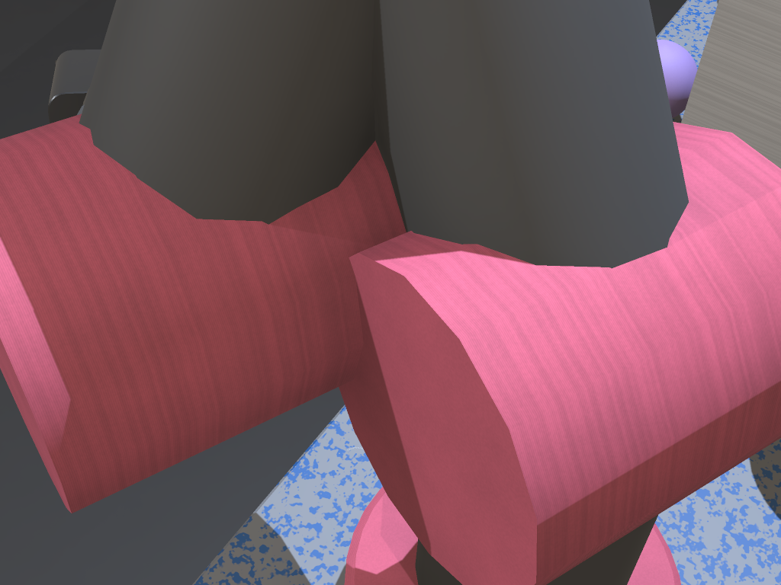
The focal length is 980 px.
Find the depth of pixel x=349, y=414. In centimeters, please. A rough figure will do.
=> 32 centimeters
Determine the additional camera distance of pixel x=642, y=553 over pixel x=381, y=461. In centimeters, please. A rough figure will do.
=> 10 centimeters
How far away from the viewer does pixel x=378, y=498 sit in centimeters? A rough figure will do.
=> 42 centimeters
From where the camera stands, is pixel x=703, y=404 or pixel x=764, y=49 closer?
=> pixel x=703, y=404
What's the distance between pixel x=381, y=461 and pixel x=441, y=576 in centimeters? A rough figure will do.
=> 7 centimeters
